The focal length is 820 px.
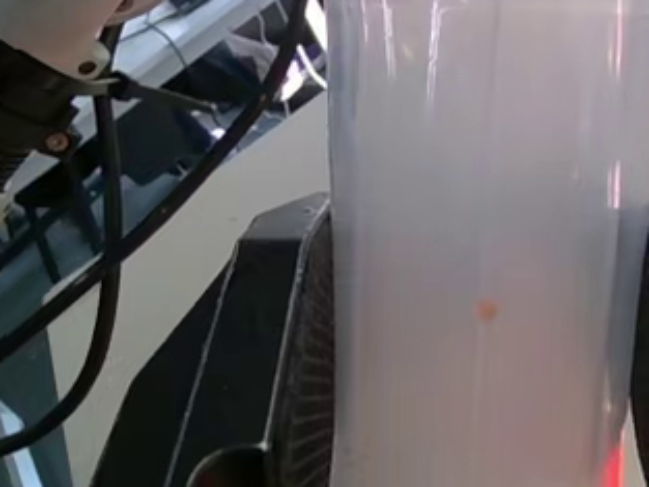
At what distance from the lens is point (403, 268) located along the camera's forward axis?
8.2cm

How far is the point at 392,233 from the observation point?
0.268 feet

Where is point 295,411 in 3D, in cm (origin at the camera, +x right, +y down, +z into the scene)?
(-0.2, 1.3, 6.7)

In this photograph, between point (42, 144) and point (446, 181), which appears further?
point (42, 144)

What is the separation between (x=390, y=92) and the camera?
3.10 inches

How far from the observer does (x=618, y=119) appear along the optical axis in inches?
3.00

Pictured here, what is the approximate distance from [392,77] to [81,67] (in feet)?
0.502

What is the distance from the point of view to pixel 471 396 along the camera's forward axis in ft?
0.274

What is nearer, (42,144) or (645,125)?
(645,125)

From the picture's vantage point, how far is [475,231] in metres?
0.079

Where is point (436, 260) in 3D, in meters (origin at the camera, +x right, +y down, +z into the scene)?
(0.011, 0.002, 0.081)

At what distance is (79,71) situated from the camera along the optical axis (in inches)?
8.27

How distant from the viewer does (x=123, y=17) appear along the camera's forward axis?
0.211m

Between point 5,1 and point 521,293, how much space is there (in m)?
0.156

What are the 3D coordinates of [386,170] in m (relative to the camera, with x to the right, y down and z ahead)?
(0.006, -0.007, 0.081)

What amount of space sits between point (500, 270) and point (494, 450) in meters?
0.019

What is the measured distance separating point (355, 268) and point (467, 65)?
2.4cm

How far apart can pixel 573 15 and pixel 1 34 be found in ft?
0.516

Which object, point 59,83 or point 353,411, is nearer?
point 353,411

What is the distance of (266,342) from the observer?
0.068 meters

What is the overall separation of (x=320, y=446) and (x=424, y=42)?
0.039 metres
